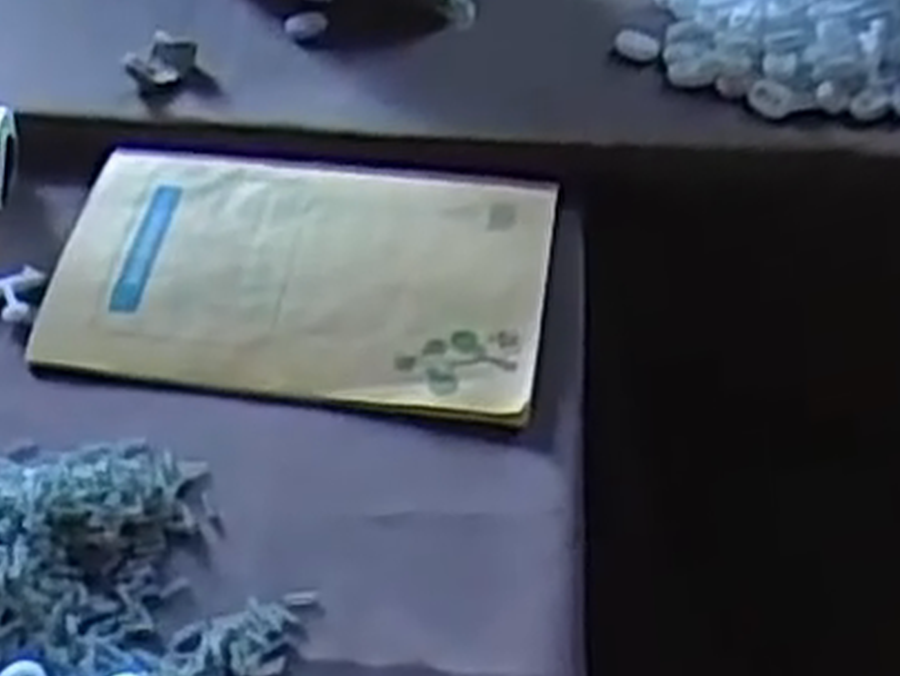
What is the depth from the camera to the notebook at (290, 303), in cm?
66.7
